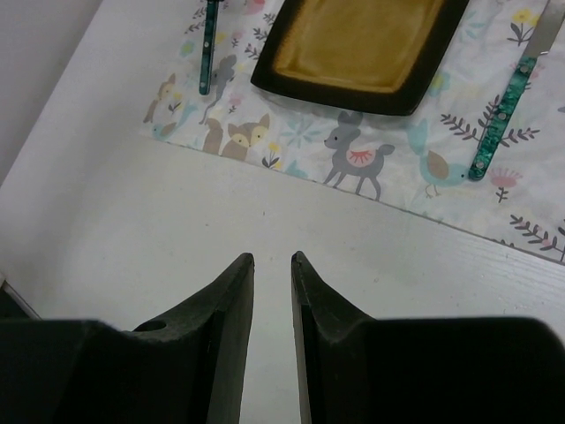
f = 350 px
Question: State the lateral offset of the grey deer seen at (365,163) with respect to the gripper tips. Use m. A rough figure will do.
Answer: 0.08 m right

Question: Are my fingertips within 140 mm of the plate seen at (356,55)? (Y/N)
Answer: N

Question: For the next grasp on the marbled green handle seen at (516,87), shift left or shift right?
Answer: right

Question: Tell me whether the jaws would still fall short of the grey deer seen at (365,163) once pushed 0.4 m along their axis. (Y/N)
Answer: N

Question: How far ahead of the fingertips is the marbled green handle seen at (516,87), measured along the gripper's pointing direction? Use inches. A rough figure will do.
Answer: about 7 in

